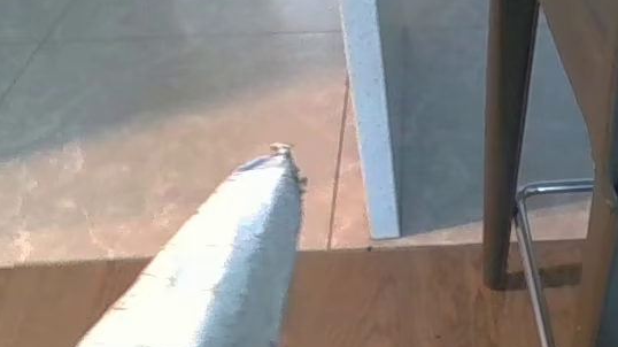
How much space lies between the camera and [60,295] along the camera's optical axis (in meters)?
1.053

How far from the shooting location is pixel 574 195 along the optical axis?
1.051 meters

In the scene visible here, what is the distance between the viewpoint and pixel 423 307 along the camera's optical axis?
93.4cm

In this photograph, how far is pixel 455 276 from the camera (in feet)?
3.164

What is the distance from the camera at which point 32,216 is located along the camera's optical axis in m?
1.174

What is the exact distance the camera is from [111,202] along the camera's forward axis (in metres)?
1.167

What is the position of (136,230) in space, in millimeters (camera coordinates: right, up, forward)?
(-229, -80, 1113)

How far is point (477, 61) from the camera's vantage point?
1351 mm

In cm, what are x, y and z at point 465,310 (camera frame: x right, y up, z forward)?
(19.9, -17.3, 92.1)

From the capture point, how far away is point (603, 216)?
336 millimetres

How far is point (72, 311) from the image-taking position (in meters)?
1.029
